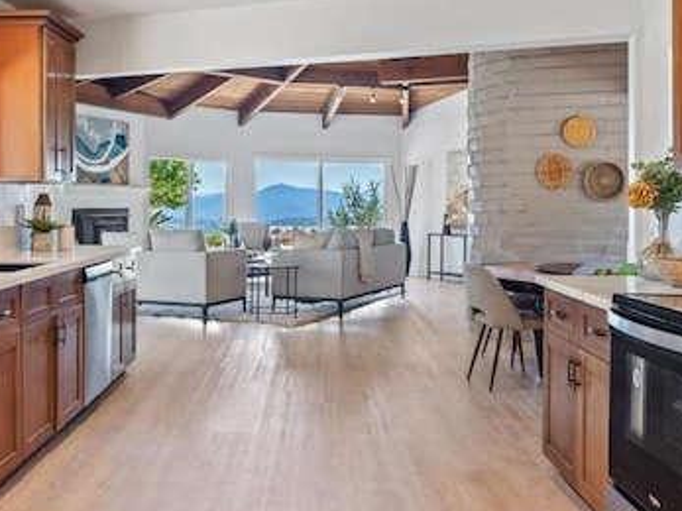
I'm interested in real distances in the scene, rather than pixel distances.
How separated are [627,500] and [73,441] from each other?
8.52 feet

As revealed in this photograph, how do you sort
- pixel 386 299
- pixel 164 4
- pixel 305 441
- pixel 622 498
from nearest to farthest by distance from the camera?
pixel 622 498, pixel 305 441, pixel 164 4, pixel 386 299

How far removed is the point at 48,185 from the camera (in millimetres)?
5429

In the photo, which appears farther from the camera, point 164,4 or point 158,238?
point 158,238

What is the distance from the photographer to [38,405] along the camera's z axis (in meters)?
3.48

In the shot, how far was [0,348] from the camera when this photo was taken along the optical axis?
3.03 metres

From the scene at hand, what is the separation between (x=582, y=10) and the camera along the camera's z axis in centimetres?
414

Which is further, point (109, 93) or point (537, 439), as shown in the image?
point (109, 93)

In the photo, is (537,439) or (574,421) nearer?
(574,421)

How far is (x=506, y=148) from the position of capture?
678cm

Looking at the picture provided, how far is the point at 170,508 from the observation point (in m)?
3.05

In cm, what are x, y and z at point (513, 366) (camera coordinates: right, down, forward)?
(125, 79, 566)

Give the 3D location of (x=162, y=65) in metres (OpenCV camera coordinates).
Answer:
(-1.23, -1.30, 5.10)

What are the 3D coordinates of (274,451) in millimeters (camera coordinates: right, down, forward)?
(-323, 929, 3734)

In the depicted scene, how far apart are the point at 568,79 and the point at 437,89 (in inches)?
186

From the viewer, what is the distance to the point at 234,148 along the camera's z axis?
11.9 meters

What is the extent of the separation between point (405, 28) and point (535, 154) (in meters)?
2.61

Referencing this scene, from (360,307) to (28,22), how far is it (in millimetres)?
4921

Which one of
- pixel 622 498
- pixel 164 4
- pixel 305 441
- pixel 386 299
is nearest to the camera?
pixel 622 498

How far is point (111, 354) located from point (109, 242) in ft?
12.8

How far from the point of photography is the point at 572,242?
263 inches

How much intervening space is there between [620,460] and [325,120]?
10.2 metres

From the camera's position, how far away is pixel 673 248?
3.56 meters
